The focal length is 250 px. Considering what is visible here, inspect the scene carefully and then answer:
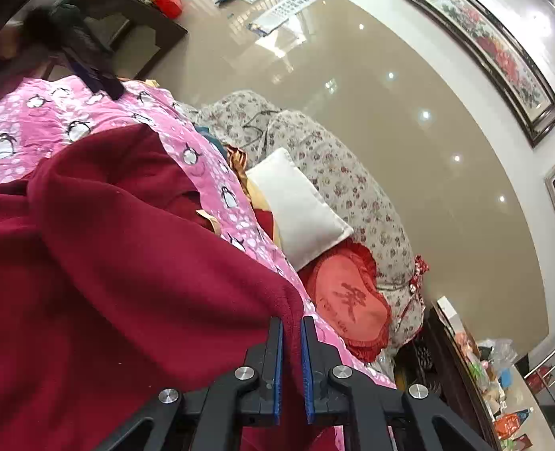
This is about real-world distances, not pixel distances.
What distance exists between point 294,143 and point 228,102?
13.59 inches

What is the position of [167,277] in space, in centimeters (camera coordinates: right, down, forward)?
(-5.6, 2.4, 11.3)

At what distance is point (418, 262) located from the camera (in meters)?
1.033

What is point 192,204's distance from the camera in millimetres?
338

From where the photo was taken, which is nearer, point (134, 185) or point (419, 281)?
point (134, 185)

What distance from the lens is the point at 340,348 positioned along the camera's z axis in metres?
0.400

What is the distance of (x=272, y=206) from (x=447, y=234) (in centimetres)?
95.7

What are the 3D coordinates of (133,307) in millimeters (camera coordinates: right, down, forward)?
(-76, 40, 107)

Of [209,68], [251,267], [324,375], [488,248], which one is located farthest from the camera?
[209,68]

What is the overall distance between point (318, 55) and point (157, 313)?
4.750ft

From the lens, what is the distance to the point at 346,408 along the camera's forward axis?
5.6 centimetres

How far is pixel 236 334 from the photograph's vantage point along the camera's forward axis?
11.0 cm

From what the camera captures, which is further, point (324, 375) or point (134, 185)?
point (134, 185)

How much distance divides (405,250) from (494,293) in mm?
863

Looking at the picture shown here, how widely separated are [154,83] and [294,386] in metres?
0.987

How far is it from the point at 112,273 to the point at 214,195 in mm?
353

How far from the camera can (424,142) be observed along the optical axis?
1.048 metres

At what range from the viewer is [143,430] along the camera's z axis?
4.3 centimetres

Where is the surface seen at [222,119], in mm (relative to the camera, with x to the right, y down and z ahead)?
(-226, -446, 946)

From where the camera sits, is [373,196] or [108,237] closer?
[108,237]

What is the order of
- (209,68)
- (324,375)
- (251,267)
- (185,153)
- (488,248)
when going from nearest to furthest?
(324,375)
(251,267)
(185,153)
(488,248)
(209,68)

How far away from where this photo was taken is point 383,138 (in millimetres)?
1095

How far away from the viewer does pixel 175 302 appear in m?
0.109
